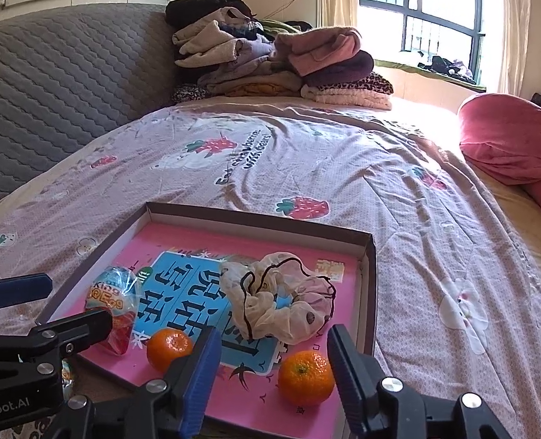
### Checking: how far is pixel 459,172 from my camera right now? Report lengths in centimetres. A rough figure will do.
~47 centimetres

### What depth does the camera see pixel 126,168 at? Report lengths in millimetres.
~522 millimetres

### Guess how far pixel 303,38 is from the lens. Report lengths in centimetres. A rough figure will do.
~97 centimetres

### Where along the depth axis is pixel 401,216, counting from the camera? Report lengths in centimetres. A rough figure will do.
~38 centimetres

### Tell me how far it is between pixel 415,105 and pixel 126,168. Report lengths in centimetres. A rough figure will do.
~134 centimetres

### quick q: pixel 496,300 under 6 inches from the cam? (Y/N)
N

